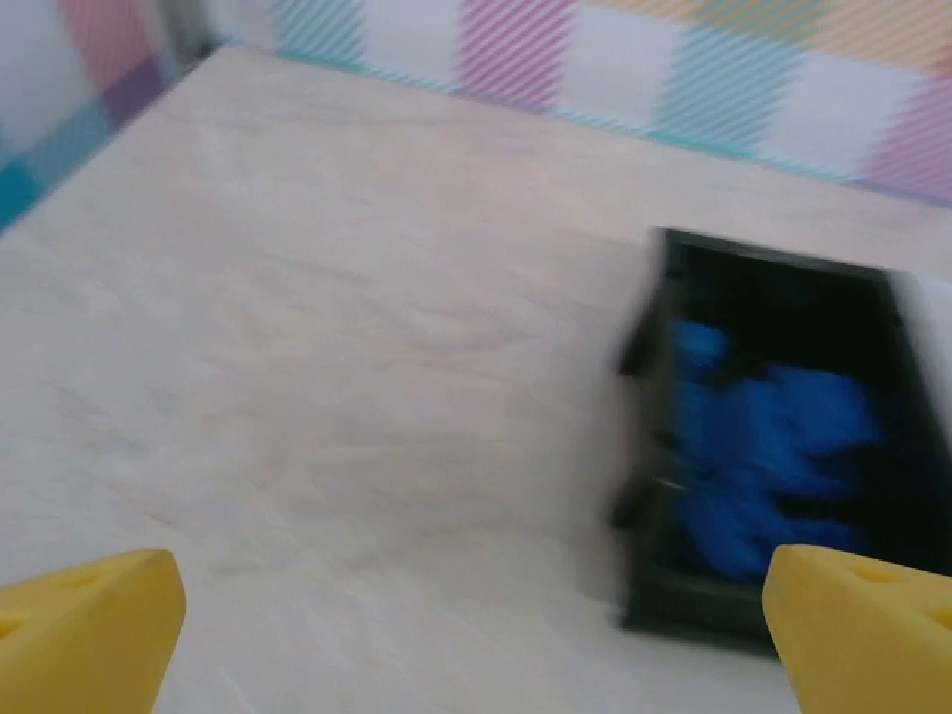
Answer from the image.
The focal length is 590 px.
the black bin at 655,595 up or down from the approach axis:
Down.
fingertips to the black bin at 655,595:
6 inches.
